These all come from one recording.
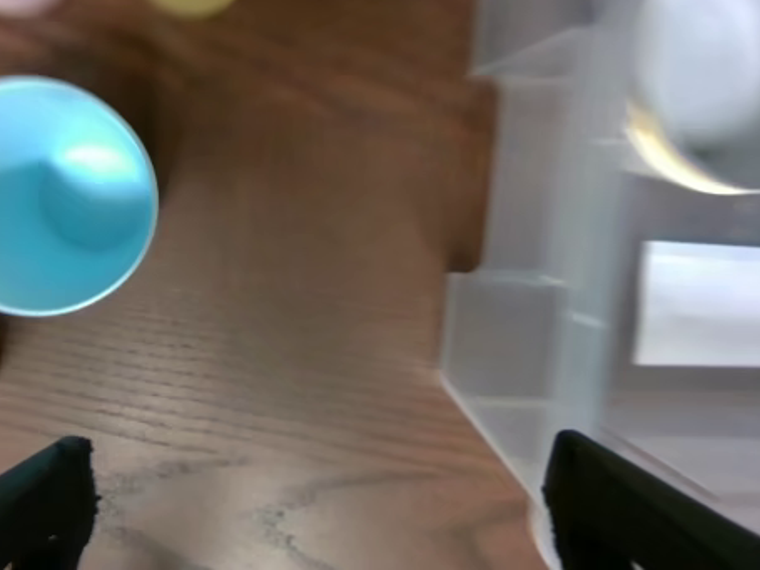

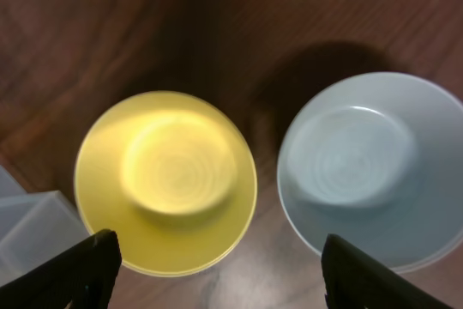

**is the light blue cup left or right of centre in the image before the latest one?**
left

